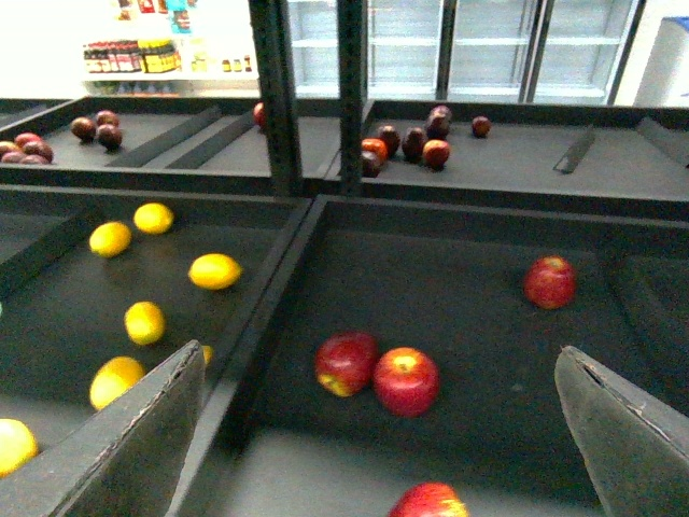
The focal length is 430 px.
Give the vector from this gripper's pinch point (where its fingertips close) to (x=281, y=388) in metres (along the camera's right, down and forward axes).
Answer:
(-0.096, 0.151, 0.496)

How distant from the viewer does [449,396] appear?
58.1cm

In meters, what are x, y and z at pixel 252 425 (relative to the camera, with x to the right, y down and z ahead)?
(-0.120, 0.210, 0.552)

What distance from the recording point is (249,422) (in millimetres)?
554

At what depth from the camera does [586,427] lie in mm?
89

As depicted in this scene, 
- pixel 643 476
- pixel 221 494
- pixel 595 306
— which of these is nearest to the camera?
pixel 643 476

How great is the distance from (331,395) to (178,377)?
1.725ft

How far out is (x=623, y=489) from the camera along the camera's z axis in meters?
0.080

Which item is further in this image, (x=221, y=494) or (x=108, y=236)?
(x=108, y=236)

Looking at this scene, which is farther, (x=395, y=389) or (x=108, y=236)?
(x=108, y=236)

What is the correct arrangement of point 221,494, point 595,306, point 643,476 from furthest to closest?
1. point 595,306
2. point 221,494
3. point 643,476

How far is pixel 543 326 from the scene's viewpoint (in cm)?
69.0

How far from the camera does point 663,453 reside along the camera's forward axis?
0.071 m

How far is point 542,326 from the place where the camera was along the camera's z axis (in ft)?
2.265

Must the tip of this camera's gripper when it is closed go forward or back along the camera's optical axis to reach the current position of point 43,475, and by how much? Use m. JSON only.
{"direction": "back", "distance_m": 0.039}

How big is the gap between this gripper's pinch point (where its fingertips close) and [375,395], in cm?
50.9

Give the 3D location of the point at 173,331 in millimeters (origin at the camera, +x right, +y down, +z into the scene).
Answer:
(-285, 112, 711)

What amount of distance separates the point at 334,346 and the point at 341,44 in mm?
545

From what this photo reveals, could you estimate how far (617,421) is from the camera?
0.265ft

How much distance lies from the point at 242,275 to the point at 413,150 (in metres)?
0.660

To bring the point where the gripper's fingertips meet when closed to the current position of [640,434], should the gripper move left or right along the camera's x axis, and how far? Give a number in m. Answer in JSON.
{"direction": "right", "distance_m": 0.045}

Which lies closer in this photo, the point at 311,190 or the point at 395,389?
the point at 395,389

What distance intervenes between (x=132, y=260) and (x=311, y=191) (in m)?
0.413

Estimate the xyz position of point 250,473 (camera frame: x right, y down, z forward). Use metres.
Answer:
(-0.112, 0.248, 0.505)

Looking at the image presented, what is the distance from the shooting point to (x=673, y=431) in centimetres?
7.1

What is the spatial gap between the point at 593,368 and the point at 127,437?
0.090 meters

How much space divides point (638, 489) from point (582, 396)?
1.8cm
